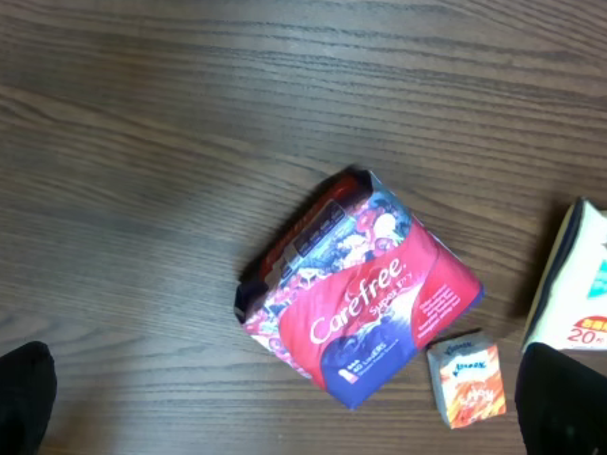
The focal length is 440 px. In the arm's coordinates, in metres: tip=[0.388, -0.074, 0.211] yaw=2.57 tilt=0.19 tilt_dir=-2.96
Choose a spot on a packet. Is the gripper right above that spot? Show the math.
Packet: at (359, 285)
Where the gripper would land: (230, 159)
Offset right in the picture ≈ 0.074 m
Offset up in the picture ≈ -0.067 m
Picture right, in the arm's axes = (cos(yaw), sin(yaw)) = (cos(2.57), sin(2.57)) = (-0.841, 0.541)
Picture up, in the arm's axes = (-sin(yaw), cos(yaw)) = (-0.541, -0.841)
Move = offset right * picture right + offset up * picture up = 0.074 * (-0.841, 0.541) + (-0.067) * (-0.541, -0.841) = (-0.026, 0.096) m
Target = tip + move = (0.388, -0.074) + (-0.026, 0.096) = (0.362, 0.022) m
Distance to move = sqrt((-0.026)^2 + 0.096^2) = 0.099 m
Lined up (within 0.02 m)? 0.099 >= 0.02, so no
